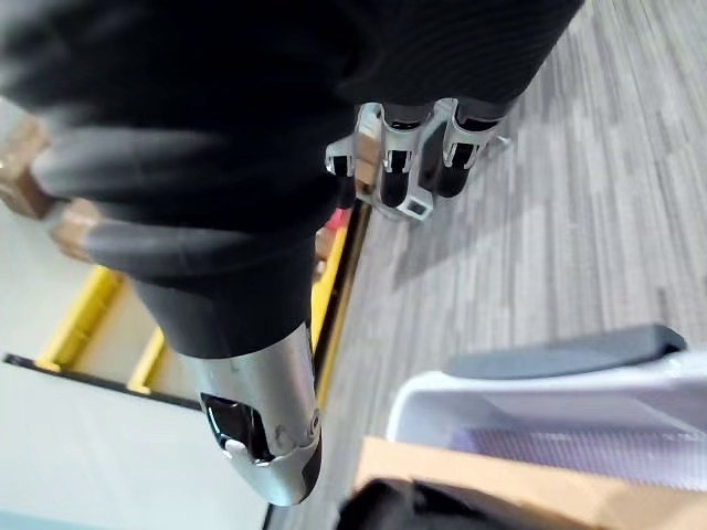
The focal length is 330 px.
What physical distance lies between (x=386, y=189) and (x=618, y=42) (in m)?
1.217

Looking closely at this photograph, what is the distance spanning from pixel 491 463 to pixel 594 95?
1.145 metres

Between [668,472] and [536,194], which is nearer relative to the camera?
[668,472]

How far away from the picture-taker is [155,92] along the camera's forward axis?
0.035 meters

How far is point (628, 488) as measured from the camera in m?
0.147

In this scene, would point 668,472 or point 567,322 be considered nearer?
point 668,472

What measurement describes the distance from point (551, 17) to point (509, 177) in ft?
4.153

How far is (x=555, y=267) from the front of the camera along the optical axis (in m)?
0.863

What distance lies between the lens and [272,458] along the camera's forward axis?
72mm

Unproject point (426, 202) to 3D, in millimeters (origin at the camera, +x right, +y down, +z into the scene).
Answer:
(386, -365, 1598)

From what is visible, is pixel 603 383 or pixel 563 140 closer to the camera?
pixel 603 383

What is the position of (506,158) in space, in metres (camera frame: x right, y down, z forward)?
(0.586, -0.441, 1.225)

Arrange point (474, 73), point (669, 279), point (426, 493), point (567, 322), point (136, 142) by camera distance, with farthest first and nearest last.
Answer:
point (567, 322)
point (669, 279)
point (426, 493)
point (474, 73)
point (136, 142)

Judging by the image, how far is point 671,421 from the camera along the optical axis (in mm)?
175

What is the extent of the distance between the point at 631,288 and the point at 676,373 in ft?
2.184

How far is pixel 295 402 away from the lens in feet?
0.216

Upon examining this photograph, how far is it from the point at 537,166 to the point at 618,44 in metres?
0.368

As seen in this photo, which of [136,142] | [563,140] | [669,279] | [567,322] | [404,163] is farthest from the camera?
[563,140]

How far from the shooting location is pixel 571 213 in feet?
2.866

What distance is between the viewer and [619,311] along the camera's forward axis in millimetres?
683

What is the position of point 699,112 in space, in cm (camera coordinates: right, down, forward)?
(72.4, -34.3, 66.4)

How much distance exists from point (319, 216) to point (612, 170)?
1.031 metres

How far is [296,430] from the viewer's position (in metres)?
0.070
